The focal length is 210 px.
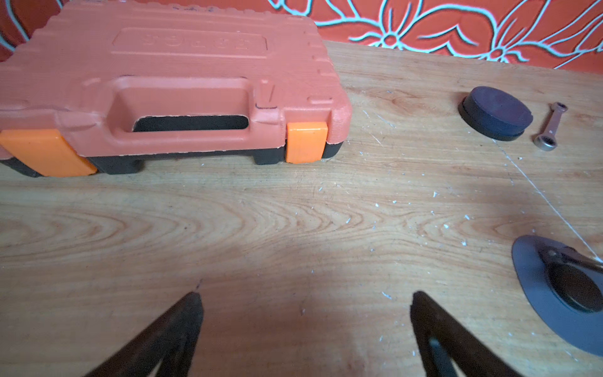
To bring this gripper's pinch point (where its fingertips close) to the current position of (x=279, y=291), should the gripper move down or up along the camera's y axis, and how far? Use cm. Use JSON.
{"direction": "down", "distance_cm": 2.0}

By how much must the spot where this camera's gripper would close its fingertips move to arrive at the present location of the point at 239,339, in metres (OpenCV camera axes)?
(-0.040, 0.039, 0.033)

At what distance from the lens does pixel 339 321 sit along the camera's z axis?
0.458 feet

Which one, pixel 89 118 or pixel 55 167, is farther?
pixel 55 167

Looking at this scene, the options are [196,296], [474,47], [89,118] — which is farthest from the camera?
[474,47]

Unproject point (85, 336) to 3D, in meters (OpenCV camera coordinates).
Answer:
(-0.126, 0.083, 0.121)

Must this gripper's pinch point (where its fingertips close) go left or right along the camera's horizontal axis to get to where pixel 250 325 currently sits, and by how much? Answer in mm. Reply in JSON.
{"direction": "left", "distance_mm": 34}

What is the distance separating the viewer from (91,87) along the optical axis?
15.1cm

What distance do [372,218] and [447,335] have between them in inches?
4.59

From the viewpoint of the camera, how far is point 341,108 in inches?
6.85

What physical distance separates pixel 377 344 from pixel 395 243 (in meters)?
0.07

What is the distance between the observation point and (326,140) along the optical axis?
188 mm

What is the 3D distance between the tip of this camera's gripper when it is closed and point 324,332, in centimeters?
5.8

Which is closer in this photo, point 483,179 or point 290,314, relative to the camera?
point 290,314

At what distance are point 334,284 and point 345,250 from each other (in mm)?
26

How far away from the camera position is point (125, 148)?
0.15 m

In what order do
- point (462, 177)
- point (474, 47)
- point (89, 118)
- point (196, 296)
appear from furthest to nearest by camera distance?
point (474, 47) > point (462, 177) > point (89, 118) > point (196, 296)

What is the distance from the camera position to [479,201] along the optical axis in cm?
21.0

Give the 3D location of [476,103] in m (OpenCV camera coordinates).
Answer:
(0.220, -0.095, 0.270)

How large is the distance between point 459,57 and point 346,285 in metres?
0.48

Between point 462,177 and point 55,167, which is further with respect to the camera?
point 462,177

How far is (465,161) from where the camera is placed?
0.787ft

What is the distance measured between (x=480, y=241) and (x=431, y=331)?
15.1 cm

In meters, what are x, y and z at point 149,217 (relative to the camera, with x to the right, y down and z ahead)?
(-0.120, 0.025, 0.163)

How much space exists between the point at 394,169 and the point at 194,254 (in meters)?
0.20

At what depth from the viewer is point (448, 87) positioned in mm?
336

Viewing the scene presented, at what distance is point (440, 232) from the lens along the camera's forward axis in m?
0.18
